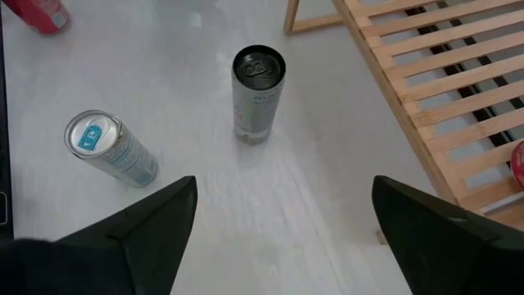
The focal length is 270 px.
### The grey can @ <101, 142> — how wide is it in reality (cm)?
Around 5.3 cm across.

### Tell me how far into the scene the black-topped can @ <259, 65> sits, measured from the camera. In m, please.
Depth: 0.276 m.

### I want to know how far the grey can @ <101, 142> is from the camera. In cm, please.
25.7 cm from the camera.

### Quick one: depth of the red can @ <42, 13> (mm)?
Estimated at 412 mm.

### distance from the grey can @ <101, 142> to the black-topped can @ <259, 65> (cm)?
Around 17.5 cm, point to point.

